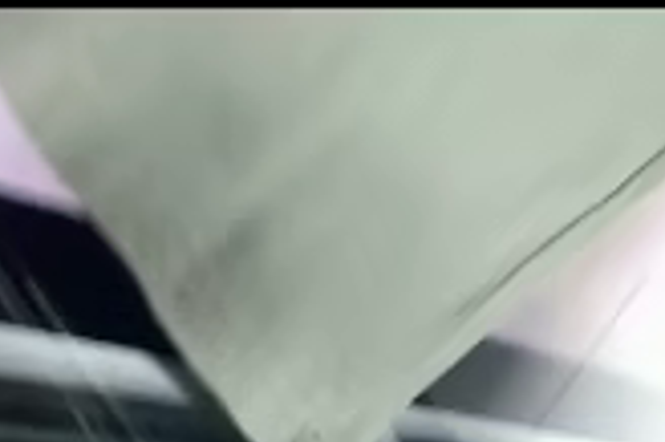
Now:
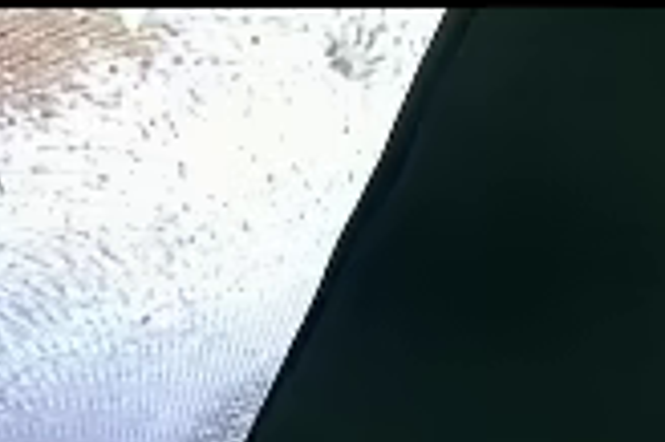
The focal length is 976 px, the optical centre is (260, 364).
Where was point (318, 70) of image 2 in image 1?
out of view
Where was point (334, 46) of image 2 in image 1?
out of view
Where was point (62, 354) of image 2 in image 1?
out of view
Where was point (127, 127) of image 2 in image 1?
out of view
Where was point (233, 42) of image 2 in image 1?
out of view
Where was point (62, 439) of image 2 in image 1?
out of view
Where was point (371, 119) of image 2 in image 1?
out of view
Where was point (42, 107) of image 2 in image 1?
out of view
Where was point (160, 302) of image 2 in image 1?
out of view
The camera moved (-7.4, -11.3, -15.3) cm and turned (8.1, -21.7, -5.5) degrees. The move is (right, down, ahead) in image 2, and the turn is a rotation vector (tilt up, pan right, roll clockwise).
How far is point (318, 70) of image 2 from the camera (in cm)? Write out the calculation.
In image 1: out of view, so can't triangulate
Depth by eye ≈ 22.8 cm
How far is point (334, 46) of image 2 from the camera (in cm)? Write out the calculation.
In image 1: out of view, so can't triangulate
Depth by eye ≈ 22.6 cm
